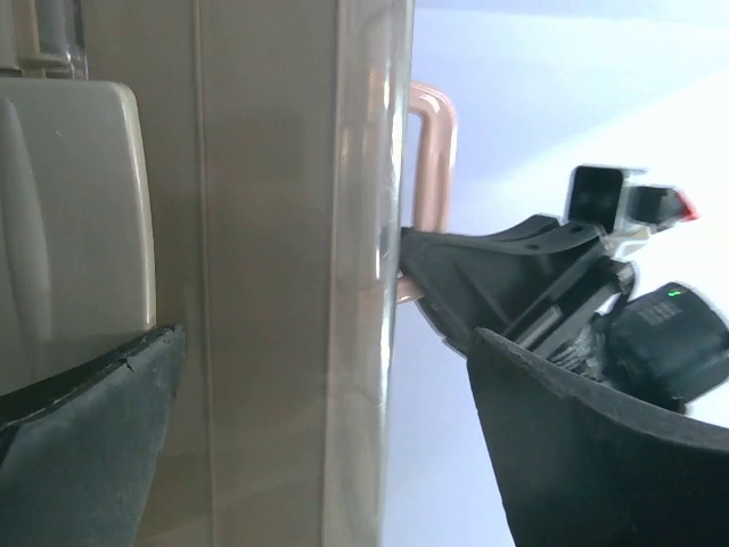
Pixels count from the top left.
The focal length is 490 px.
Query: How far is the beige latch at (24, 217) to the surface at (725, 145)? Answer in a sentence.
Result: Between the beige latch at (24, 217) and the surface at (725, 145), the distance is 803 millimetres.
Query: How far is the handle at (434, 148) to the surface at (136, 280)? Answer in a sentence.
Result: Between the handle at (434, 148) and the surface at (136, 280), the distance is 176 millimetres.
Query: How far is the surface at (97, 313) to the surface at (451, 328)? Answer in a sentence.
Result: Between the surface at (97, 313) and the surface at (451, 328), the distance is 196 millimetres.
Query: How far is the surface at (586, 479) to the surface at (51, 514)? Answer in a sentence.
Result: Between the surface at (586, 479) and the surface at (51, 514), the distance is 90 millimetres.
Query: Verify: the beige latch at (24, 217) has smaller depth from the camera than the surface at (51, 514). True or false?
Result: false
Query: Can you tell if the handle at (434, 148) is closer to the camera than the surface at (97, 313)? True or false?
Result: false
